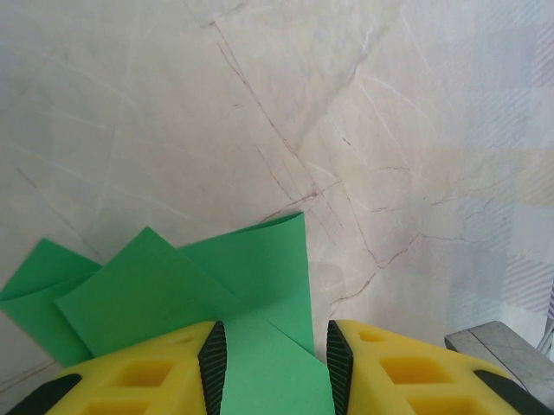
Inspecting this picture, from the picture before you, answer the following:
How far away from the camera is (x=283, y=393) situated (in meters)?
0.12

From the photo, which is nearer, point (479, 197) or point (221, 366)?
point (221, 366)

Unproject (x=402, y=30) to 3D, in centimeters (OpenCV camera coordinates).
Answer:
(5.1, -7.0, 13.2)

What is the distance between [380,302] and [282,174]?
86 mm

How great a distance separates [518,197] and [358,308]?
0.23m

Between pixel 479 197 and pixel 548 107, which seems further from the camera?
pixel 548 107

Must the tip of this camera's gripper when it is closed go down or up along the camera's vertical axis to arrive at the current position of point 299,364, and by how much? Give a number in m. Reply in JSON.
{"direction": "down", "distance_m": 0.021}

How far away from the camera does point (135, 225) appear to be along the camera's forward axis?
2.97 inches

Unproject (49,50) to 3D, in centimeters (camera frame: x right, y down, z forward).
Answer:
(-4.0, -2.8, 6.0)

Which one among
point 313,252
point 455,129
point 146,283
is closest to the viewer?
point 146,283

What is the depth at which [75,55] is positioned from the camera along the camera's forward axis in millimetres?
63

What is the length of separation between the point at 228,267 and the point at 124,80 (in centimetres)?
5.2

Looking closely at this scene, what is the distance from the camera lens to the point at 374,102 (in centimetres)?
12.7

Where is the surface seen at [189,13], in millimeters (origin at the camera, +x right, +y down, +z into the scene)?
(-19, -44, 76)

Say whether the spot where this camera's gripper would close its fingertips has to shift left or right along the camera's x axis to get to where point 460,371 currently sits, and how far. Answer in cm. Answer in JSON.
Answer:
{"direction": "right", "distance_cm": 3.4}

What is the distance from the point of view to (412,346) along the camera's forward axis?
0.234ft

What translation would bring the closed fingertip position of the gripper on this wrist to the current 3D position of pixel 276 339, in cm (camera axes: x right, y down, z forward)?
(0.1, 0.8, 1.8)

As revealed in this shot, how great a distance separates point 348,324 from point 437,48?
0.441 feet

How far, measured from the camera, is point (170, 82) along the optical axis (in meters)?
0.08

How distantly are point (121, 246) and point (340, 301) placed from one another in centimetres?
8.8

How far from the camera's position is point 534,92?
0.26 metres

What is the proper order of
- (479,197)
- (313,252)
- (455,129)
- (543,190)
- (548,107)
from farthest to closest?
(543,190), (548,107), (479,197), (455,129), (313,252)

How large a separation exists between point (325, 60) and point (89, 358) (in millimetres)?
103

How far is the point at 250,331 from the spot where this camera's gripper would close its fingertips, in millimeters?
13

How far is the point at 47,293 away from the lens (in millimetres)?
66

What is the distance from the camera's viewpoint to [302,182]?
0.11m

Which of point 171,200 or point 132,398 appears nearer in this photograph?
point 132,398
